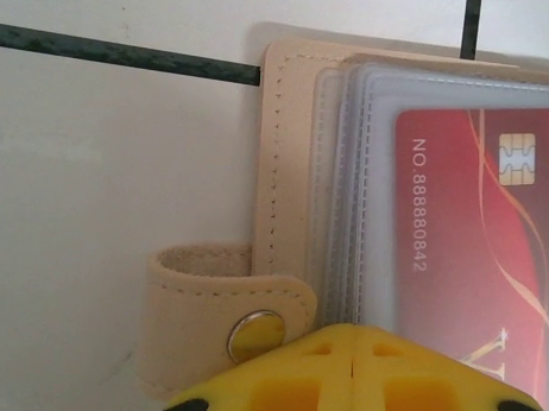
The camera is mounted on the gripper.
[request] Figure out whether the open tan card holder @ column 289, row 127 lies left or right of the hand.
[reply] left
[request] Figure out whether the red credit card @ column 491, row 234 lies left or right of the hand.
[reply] right
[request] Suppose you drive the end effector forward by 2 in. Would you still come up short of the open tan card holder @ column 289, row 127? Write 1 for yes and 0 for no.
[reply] 0
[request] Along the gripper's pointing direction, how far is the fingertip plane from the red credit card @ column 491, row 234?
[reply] 14 mm
